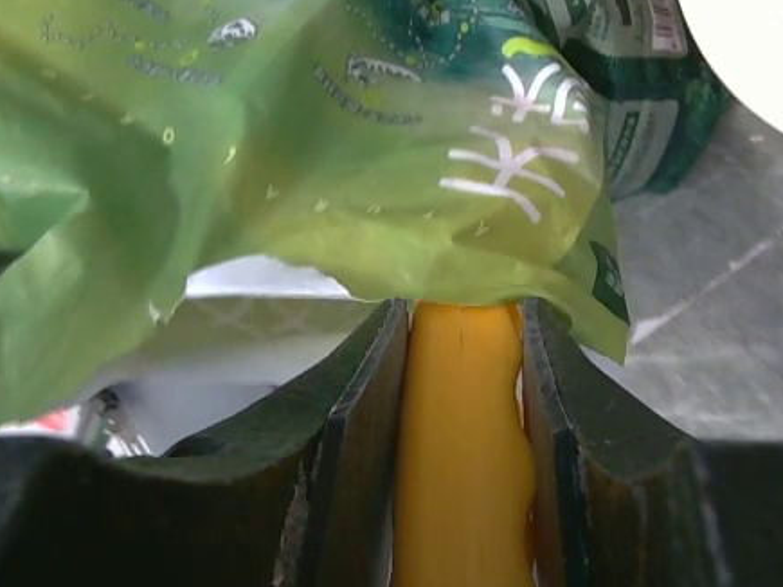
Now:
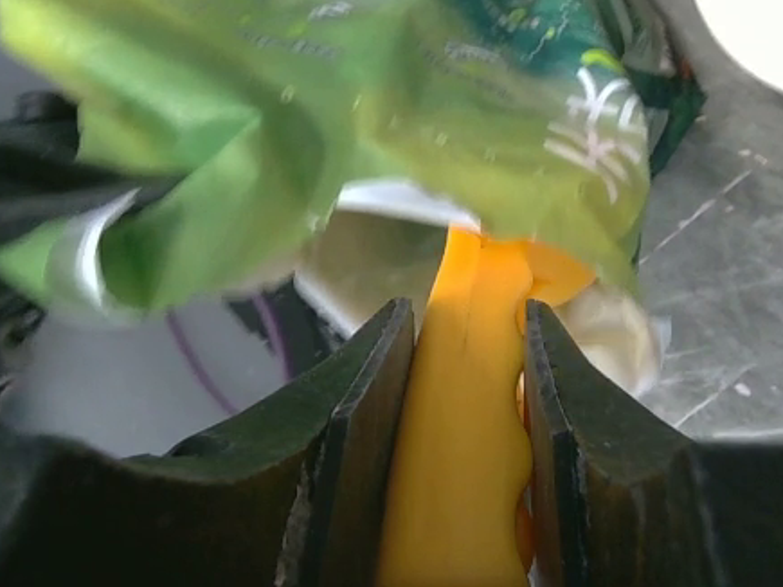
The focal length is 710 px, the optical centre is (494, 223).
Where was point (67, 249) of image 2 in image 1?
out of view
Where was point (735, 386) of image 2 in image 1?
out of view
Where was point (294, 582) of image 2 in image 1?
on the gripper
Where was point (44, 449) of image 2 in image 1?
on the gripper
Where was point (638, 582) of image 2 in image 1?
on the gripper
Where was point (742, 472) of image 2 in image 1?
on the gripper
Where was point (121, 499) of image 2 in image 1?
on the gripper
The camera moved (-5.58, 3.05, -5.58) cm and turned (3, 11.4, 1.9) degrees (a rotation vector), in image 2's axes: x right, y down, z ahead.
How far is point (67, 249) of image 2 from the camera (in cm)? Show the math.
Match in image 1: out of view, so can't triangulate
Estimated depth ≈ 16.4 cm
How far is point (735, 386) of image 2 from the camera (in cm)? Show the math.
Match in image 1: out of view, so can't triangulate
Estimated depth ≈ 36.8 cm
